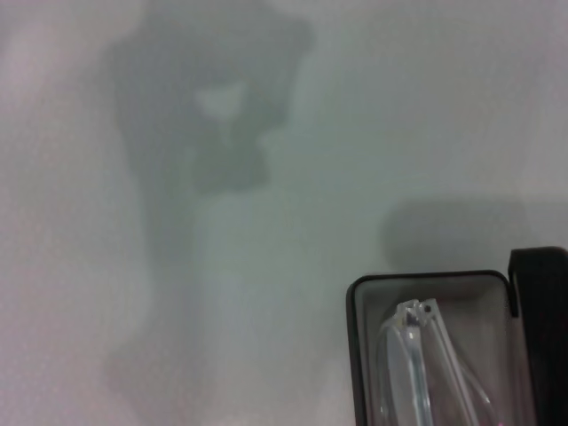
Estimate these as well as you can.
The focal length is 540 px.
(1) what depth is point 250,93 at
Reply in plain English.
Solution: Approximately 0.257 metres.
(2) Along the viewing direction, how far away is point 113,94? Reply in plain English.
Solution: Approximately 0.250 metres.
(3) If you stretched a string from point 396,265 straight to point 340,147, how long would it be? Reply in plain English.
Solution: Around 0.061 metres.
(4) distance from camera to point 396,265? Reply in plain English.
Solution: 0.241 metres, roughly.
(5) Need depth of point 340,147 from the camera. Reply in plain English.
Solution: Roughly 0.254 metres.
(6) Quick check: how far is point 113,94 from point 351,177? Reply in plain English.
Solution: That's roughly 0.117 metres.
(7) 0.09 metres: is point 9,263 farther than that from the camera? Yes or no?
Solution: Yes.
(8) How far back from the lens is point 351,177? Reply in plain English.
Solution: Point 351,177 sits about 0.251 metres away.
